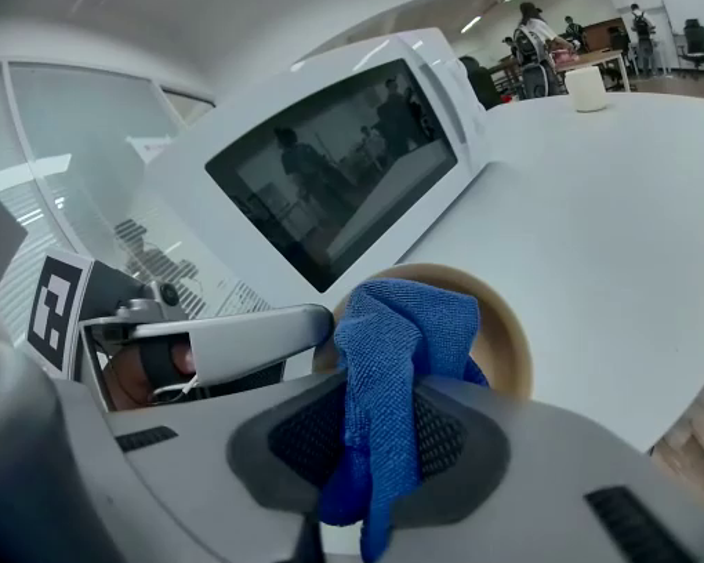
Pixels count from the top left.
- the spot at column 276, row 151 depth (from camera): 164 millimeters
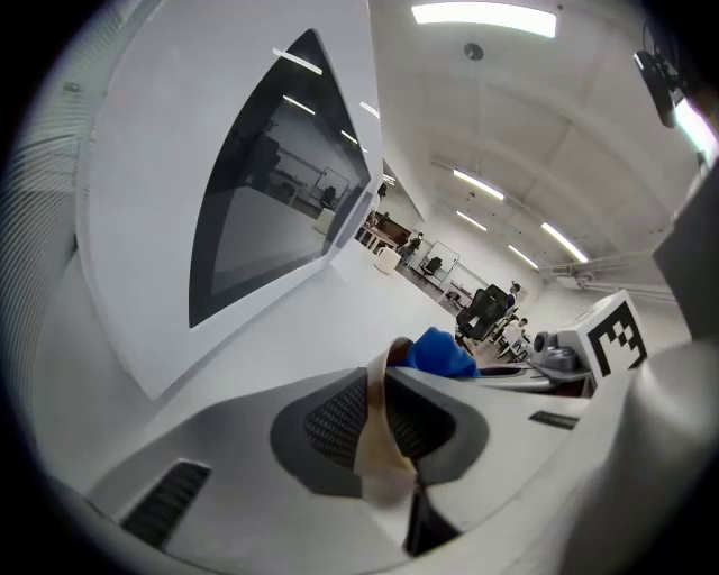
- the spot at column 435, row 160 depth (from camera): 3633 millimeters
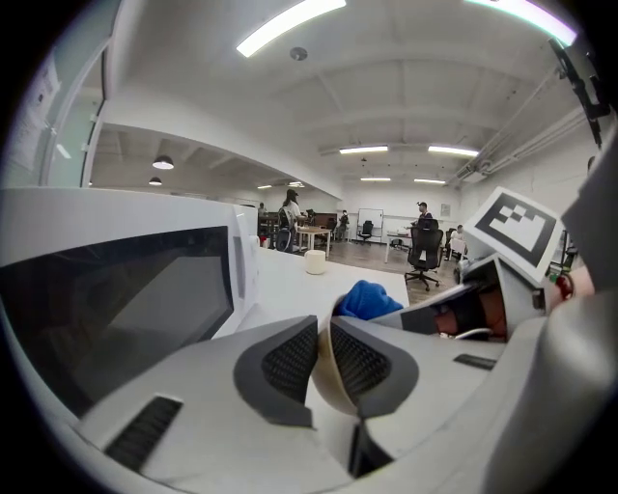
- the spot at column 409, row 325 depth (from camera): 91 millimeters
